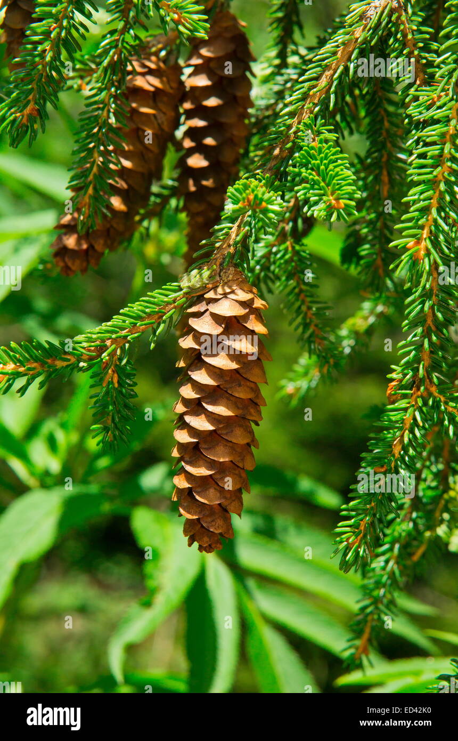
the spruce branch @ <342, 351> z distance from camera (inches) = 17.6
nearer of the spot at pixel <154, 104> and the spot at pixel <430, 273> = spot at pixel <430, 273>
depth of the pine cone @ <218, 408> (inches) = 12.6
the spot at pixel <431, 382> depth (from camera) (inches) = 13.0
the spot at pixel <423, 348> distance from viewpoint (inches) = 13.0
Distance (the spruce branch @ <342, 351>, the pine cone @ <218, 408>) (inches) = 5.6
